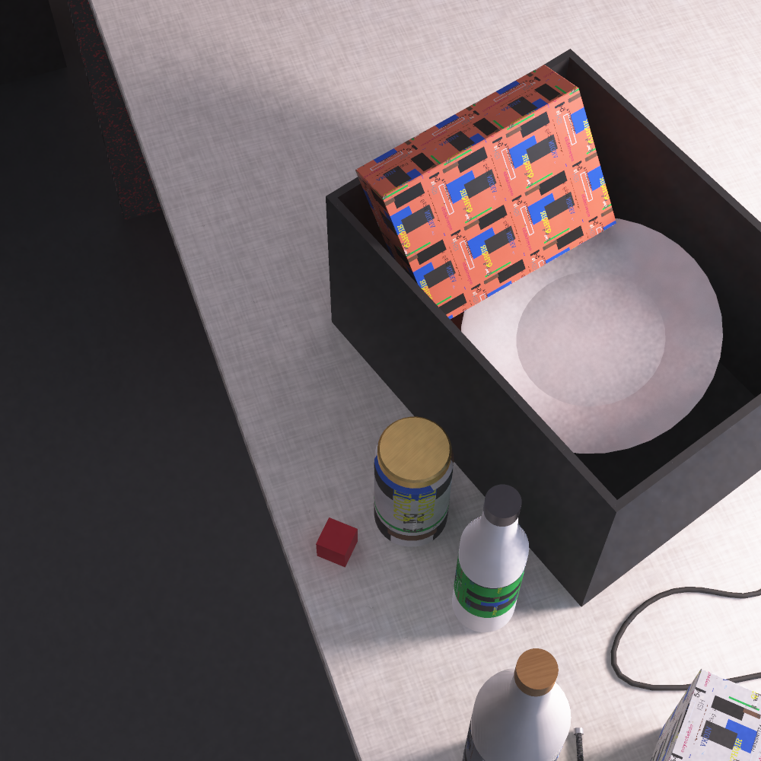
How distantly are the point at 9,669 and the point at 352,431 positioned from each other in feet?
3.260

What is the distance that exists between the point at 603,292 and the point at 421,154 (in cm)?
24.1

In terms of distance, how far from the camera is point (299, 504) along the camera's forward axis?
137.9cm

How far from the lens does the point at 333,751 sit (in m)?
2.093

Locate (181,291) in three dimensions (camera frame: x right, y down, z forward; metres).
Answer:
(-0.355, -0.160, 2.495)

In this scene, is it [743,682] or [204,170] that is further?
[204,170]

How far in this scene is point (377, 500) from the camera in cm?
131.1

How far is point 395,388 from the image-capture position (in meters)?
1.429

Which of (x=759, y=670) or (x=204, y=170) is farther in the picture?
(x=204, y=170)

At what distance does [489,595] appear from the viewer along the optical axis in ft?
4.037

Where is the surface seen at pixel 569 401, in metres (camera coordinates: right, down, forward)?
(0.179, 0.020, 1.325)

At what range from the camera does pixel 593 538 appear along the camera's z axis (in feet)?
3.965

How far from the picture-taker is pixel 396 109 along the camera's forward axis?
5.337 feet

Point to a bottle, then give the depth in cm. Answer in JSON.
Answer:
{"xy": [520, 713], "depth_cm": 103.5}

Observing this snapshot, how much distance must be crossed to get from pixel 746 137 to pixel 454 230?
508 millimetres

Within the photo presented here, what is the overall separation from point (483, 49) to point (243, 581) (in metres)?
0.966

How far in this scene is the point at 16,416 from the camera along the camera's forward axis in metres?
2.369

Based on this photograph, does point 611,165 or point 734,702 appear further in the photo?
point 611,165
